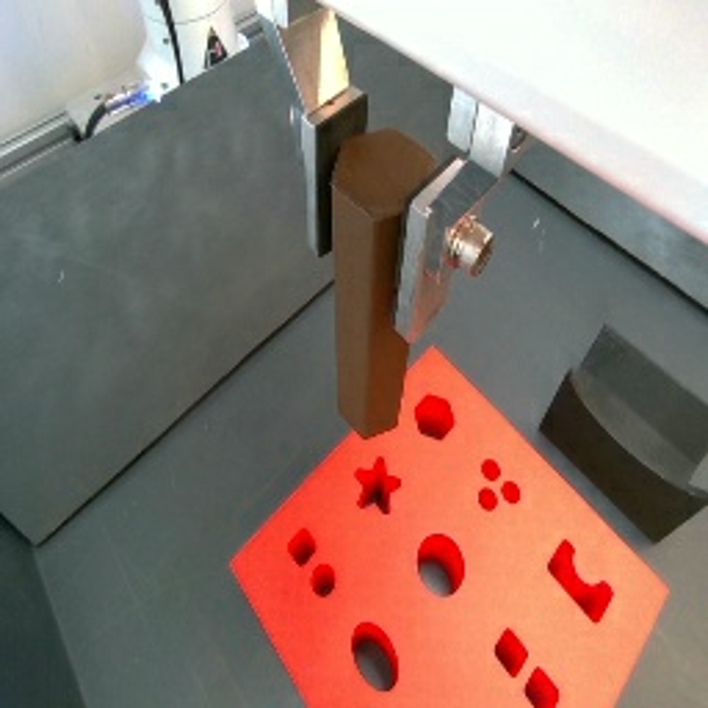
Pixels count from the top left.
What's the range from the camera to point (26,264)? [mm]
369 millimeters

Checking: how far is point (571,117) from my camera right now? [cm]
6.6 centimeters

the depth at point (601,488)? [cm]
39.3 centimeters

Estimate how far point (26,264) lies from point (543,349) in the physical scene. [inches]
19.8 inches

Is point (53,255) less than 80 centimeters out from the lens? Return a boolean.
True

